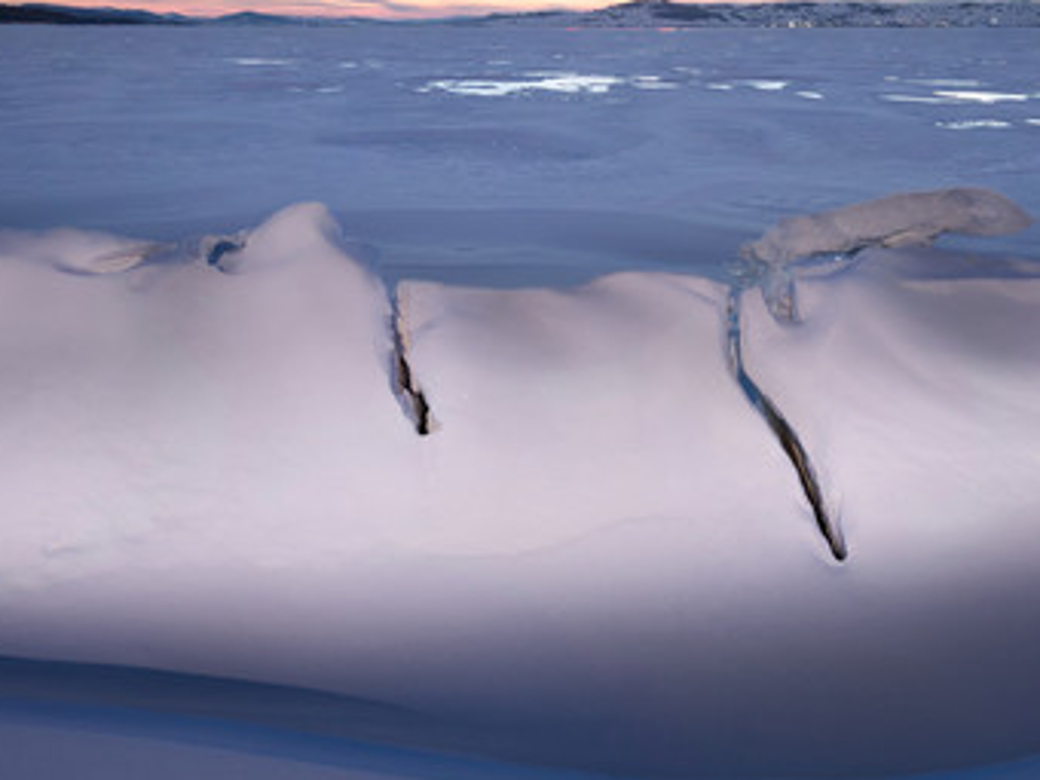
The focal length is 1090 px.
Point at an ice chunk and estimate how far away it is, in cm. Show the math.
Position in the image: (885, 224)
Endpoints: (744, 246), (1023, 209)
Span in the image = sqrt((1023 - 744)^2 + (246 - 209)^2) = 281 px
True span ≈ 120.0 cm
Depth = focal length * true span / span in the image = 1090 * 120.0 / 281 = 465.5 cm
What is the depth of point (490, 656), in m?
3.007
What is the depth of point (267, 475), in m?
3.236
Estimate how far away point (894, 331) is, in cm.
357.4
